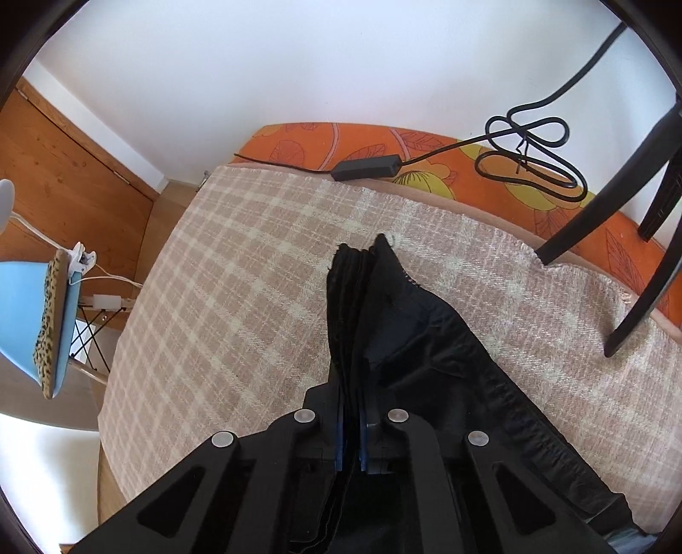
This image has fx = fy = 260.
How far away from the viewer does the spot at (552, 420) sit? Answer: 11.4 centimeters
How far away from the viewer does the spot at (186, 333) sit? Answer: 23.6 centimeters
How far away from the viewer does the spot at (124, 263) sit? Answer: 95.2 centimeters
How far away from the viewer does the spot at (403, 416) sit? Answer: 7.7 centimeters
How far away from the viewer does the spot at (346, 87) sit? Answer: 22.4 centimeters
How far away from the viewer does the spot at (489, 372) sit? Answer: 13.3 centimeters
